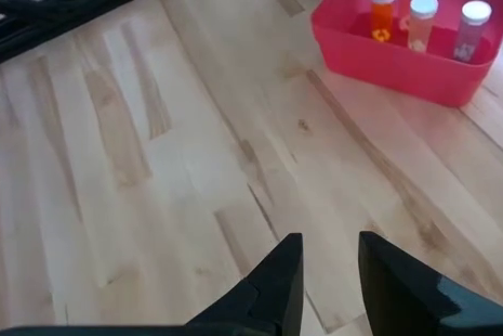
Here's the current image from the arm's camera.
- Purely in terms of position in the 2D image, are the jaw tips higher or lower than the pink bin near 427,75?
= lower
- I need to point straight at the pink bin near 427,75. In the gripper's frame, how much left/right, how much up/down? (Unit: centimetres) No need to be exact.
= right: 11, up: 4
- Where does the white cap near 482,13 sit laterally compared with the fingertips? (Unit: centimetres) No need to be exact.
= right: 16
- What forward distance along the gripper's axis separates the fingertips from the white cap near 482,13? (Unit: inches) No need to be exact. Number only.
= 11
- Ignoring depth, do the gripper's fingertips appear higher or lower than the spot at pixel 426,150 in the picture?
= lower
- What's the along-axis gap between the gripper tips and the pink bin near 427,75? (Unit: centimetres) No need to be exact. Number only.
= 26
